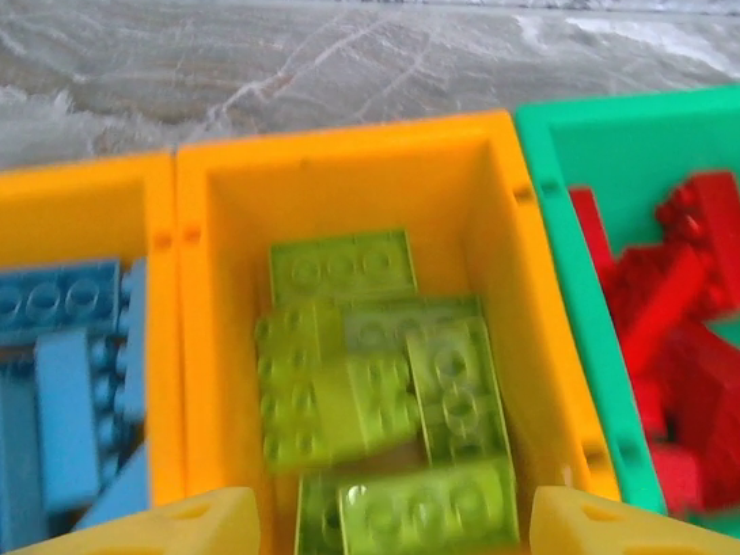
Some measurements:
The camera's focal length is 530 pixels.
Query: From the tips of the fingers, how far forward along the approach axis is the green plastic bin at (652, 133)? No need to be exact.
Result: 6 in
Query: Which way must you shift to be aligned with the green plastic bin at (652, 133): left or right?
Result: Right
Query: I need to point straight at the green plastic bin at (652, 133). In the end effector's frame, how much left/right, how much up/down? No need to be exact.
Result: Right by 4 in, up by 2 in
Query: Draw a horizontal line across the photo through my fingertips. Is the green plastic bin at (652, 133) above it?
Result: Yes
